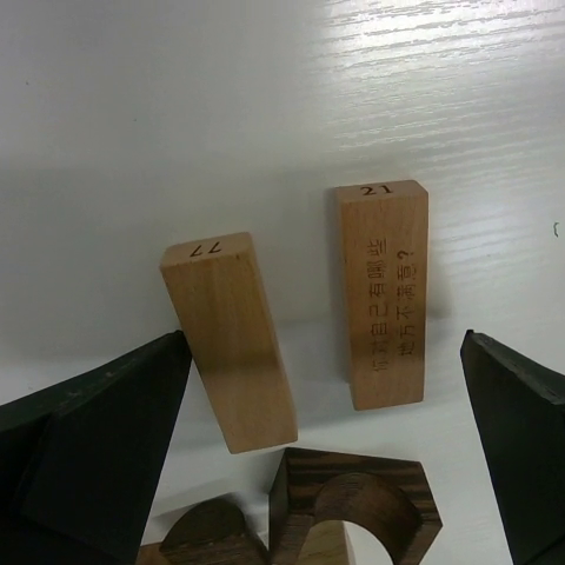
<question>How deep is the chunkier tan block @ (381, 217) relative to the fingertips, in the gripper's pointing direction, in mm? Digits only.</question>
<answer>12</answer>
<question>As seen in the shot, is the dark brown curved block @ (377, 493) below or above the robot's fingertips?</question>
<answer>Below</answer>
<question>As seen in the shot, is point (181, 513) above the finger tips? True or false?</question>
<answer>False</answer>
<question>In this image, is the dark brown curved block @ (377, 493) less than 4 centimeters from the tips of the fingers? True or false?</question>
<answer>False</answer>
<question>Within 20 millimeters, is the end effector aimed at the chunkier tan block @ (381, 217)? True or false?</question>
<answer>False</answer>
